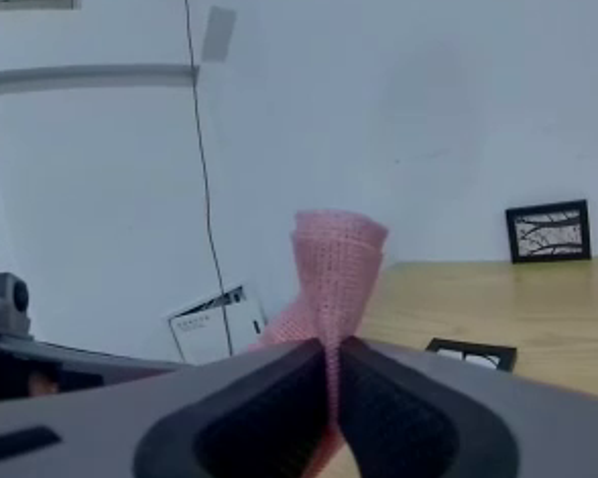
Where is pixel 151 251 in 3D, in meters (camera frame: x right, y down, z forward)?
(-0.462, 0.046, 0.932)

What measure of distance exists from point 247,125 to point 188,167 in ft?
0.83

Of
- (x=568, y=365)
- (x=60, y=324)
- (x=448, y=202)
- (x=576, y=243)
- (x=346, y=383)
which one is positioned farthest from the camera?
(x=60, y=324)

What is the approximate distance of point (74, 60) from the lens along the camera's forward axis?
0.70 metres

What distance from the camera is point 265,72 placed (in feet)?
2.87

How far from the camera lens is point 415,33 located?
516mm

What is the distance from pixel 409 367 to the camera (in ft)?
0.28

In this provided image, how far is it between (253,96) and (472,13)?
2.367 feet

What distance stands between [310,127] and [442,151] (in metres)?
0.39

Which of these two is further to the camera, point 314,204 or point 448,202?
point 314,204

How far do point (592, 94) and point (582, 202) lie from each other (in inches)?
7.34

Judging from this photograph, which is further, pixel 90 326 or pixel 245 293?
pixel 245 293

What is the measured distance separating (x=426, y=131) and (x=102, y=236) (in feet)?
2.98

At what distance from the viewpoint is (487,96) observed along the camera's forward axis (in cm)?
46.6

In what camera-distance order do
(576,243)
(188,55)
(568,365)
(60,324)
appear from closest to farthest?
1. (568,365)
2. (576,243)
3. (60,324)
4. (188,55)

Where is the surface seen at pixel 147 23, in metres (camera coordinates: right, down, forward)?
(-0.531, -0.699, 0.830)

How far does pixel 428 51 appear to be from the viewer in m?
0.51

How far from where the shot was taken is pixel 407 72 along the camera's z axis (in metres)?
0.56

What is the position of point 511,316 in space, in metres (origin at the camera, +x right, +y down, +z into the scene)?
(0.302, 0.122, 0.384)

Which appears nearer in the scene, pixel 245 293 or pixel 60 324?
pixel 60 324

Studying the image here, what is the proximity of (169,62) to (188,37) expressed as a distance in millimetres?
132

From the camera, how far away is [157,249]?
3.099ft

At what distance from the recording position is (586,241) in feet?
1.35
